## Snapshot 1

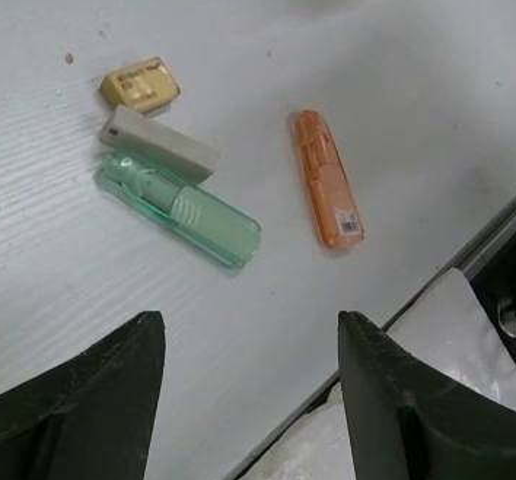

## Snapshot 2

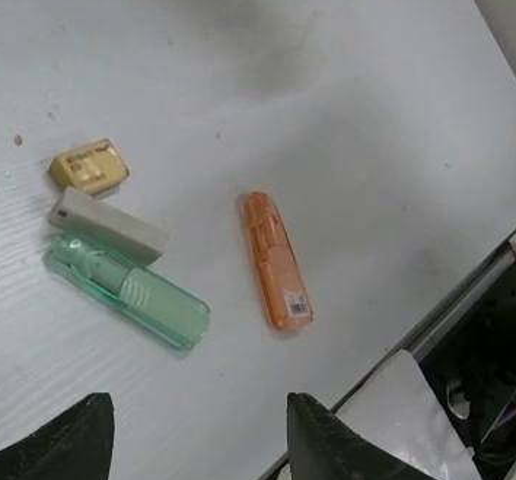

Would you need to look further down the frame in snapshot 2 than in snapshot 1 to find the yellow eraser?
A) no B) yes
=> B
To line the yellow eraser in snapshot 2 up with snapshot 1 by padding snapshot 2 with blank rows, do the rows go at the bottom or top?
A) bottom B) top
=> A
